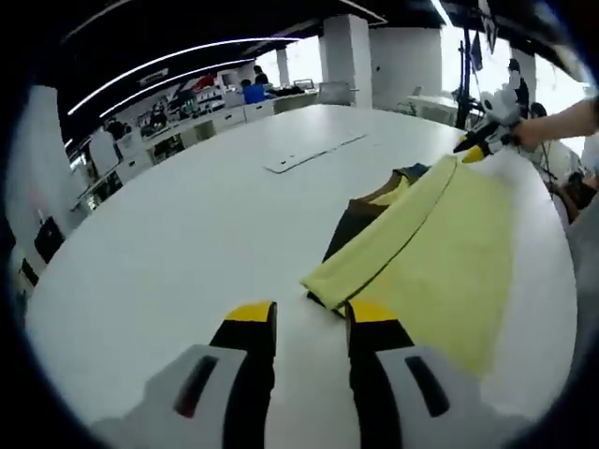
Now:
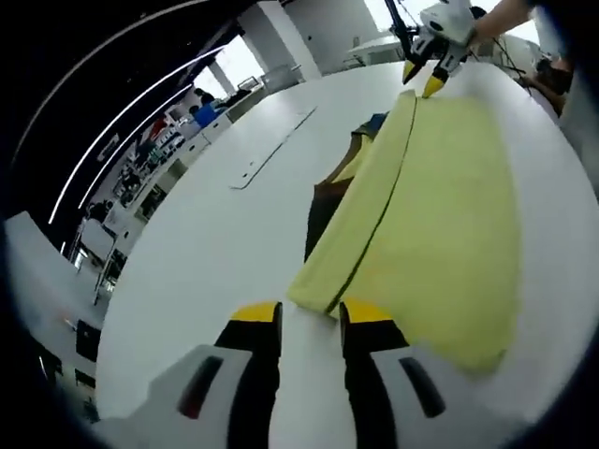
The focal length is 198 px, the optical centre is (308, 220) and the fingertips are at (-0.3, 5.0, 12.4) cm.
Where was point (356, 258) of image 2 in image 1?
[372, 273]
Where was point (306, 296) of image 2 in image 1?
[320, 289]
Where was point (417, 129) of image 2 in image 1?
[450, 190]
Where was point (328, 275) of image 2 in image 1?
[344, 279]
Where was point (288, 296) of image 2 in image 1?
[302, 282]
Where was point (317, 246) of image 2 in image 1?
[340, 252]
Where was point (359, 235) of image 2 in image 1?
[381, 255]
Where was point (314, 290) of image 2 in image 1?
[328, 286]
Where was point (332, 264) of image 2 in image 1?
[351, 270]
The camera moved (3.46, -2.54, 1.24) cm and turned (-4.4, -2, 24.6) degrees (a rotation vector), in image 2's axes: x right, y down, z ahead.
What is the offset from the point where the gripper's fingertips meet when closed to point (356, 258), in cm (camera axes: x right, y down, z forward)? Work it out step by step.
In image 1: (372, 273)
Lens distortion: too large to triangulate
Estimated depth ≈ 14.9 cm
Right of the camera ≈ 3.7 cm
Down from the camera ≈ 3.0 cm
Offset = (right, down, depth) - fingertips = (3.7, 3.0, 14.9) - (-0.3, 5.0, 12.4) = (4.0, -2.0, 2.5) cm
Would closing now pinch that exact spot? no
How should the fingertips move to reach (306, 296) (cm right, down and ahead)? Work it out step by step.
In image 1: (320, 289)
Lens distortion: small
Corrected for the turn = (320, 289) rotated by (4.4, 2, -24.6) degrees = (350, 261)
Parallax in x = 350 - 306 = 44 px
Pixels from centre = 350 - 308 = 42 px
Depth = (focal length · move right - pixels from centre · move ahead) / parallax = (198 · 3.46 - 42 · 1.24) / 44 = (685.08 - 52.08) / 44 = 633 / 44 = 14.4 cm
Right of the camera ≈ -0.2 cm
Down from the camera ≈ 5.9 cm
Offset = (right, down, depth) - fingertips = (-0.2, 5.9, 14.4) - (-0.3, 5.0, 12.4) = (0.1, 0.9, 2.0) cm
Would closing now pinch that exact spot? no
